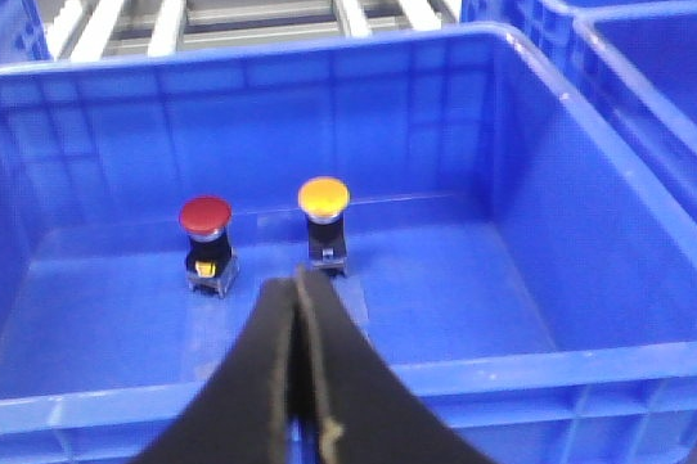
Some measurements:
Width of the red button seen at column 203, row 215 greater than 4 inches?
No
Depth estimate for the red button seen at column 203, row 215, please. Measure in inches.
18 inches
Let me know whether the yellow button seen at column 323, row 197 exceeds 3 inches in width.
No
